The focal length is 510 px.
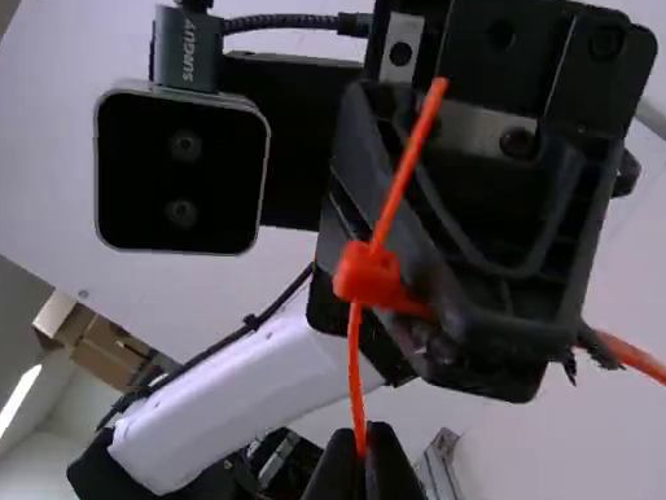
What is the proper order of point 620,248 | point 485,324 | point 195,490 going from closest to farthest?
point 485,324 → point 195,490 → point 620,248

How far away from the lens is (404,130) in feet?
0.337

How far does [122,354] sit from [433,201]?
285.8 cm

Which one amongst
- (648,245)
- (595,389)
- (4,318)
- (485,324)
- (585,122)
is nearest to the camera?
(485,324)

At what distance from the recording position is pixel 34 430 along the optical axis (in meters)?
4.860

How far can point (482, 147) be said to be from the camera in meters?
0.113

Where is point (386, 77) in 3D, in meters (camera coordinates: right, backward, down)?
(0.014, -0.131, -0.044)

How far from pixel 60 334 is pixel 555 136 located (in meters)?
2.983

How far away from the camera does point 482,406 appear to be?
0.881 meters

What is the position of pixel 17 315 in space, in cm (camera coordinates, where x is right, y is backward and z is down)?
(-223.4, -368.7, 46.7)

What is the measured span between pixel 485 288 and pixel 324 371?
197mm

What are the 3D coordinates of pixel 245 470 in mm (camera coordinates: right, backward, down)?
(-65, -379, 166)

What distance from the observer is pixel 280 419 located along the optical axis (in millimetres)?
276

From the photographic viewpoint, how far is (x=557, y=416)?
0.689m

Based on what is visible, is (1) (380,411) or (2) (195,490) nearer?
(2) (195,490)

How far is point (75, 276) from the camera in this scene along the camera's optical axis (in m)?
0.855

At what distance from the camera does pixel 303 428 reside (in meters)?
0.899

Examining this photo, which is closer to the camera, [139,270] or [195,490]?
[195,490]

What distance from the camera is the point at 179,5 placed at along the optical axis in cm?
12.8

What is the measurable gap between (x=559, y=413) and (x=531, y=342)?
734mm

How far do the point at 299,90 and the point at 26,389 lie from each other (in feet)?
16.745

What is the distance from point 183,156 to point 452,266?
0.278 ft

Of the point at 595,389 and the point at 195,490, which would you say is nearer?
the point at 195,490
